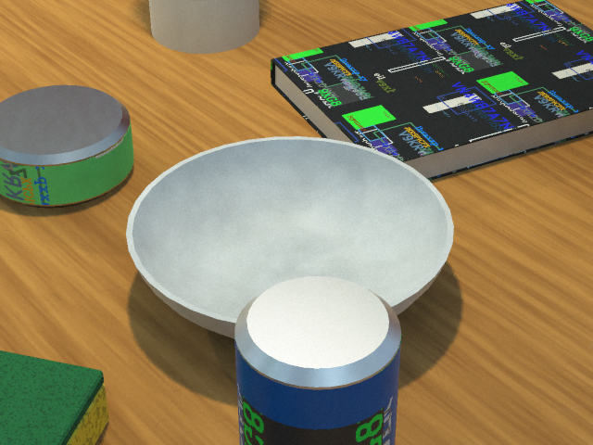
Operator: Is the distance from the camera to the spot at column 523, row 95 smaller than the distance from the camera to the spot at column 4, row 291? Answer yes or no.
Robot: No
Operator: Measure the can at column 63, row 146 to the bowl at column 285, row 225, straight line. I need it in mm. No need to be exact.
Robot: 129
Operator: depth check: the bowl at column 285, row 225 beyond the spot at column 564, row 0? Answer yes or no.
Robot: No
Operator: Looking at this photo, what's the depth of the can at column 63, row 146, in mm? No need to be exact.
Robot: 651
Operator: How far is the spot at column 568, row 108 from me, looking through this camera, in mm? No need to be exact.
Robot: 713
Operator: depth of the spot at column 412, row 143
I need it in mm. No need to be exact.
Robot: 681
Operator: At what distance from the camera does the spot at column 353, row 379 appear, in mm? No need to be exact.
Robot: 361
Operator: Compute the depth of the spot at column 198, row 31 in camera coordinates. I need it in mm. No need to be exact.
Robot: 802
